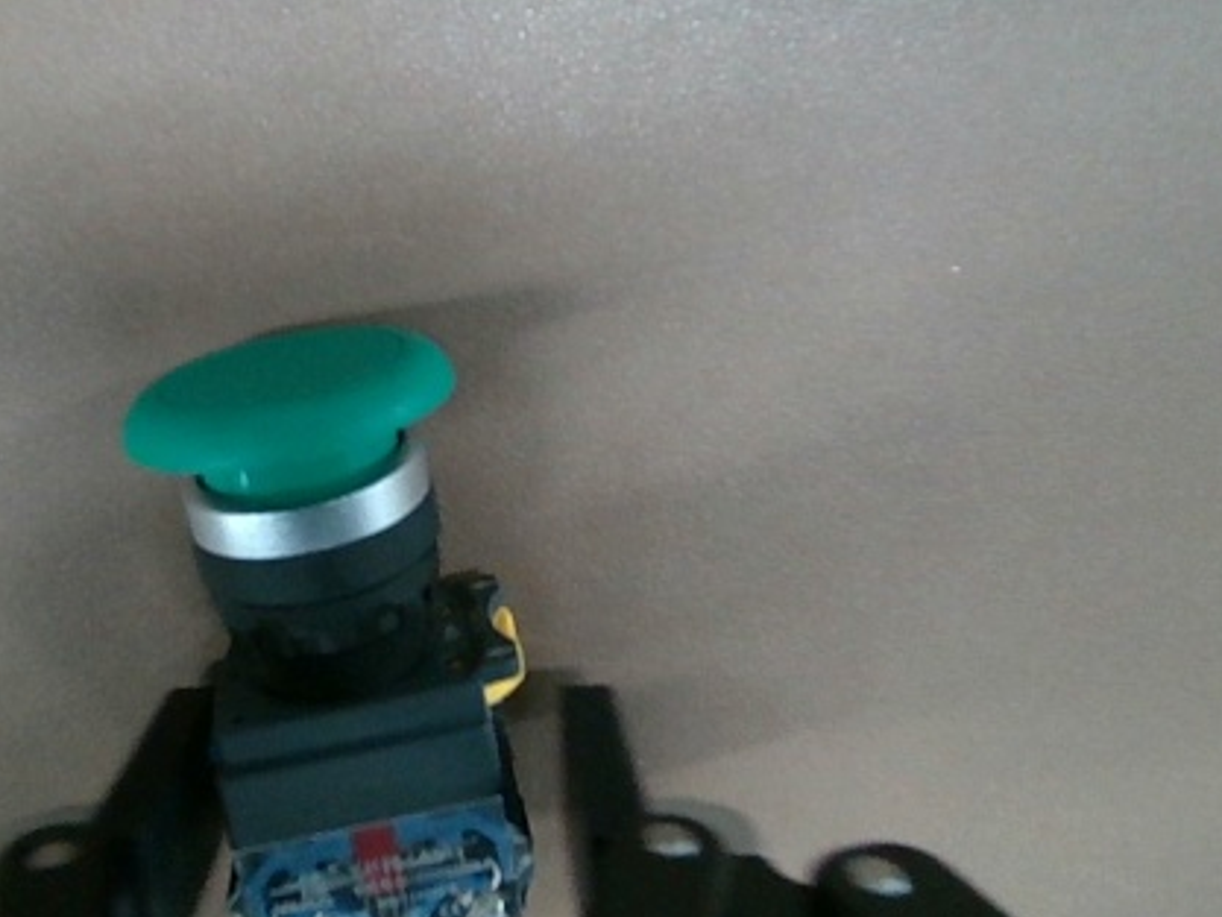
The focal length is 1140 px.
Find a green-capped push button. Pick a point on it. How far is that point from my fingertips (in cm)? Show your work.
Where the fingertips would meet: pixel (389, 742), depth ≈ 16.4 cm
Green-capped push button: pixel (276, 420), depth ≈ 12.6 cm
Forward = object depth - fingertip depth = 12.6 - 16.4 = -3.8 cm
Right of the fingertips ≈ -1.0 cm
Down from the fingertips ≈ -5.0 cm
Straight-line distance = √(forward² + right² + down²) = √((-3.8)² + (-1.0)² + (-5.0)²) = 6.4 cm
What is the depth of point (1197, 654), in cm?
16.0
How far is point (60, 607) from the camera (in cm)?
15.3
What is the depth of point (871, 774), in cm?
16.2
